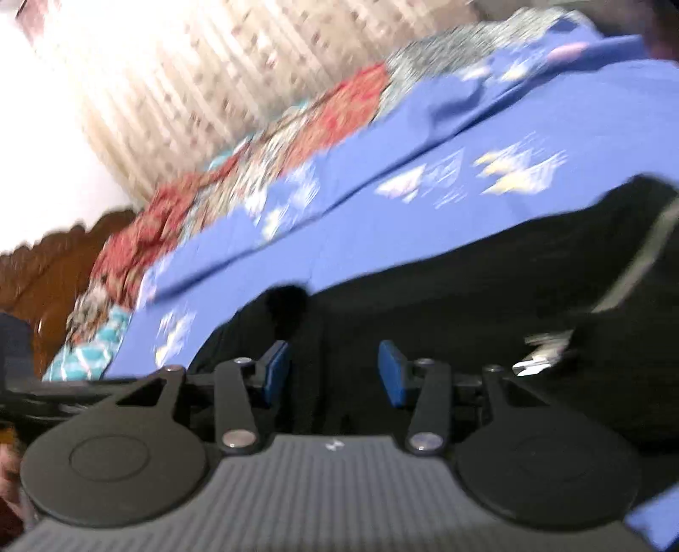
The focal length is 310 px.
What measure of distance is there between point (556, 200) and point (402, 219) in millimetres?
177

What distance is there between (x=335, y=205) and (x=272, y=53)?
1016mm

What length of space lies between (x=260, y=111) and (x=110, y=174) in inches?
38.11

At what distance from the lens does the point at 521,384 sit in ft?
0.243

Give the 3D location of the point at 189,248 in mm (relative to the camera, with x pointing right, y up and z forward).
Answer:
(-386, 63, 800)

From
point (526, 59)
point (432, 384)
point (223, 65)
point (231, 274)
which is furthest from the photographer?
point (223, 65)

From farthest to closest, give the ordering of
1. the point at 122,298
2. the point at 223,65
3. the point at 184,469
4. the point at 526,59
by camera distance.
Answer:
the point at 223,65, the point at 122,298, the point at 526,59, the point at 184,469

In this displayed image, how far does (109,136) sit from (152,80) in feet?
1.393

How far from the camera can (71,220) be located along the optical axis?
115.3 centimetres

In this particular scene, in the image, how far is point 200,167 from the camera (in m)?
1.426

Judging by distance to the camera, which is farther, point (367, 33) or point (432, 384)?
point (367, 33)

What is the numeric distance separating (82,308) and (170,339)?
65.0cm

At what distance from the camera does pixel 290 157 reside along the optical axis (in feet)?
2.148

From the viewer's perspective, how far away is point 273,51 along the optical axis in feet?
3.549

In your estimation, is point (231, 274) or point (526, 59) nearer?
point (526, 59)

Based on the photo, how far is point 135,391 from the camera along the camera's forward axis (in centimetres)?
7.0

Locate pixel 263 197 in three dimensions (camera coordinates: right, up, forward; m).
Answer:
(-0.146, 0.159, 0.656)

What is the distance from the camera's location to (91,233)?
1185 millimetres

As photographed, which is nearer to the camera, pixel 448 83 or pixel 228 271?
pixel 448 83

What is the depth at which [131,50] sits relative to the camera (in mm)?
1029

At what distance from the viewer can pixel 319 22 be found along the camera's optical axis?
99.6cm

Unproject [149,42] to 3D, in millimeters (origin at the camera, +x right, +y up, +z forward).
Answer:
(-866, 1087, 1015)

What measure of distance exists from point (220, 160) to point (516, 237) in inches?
53.79
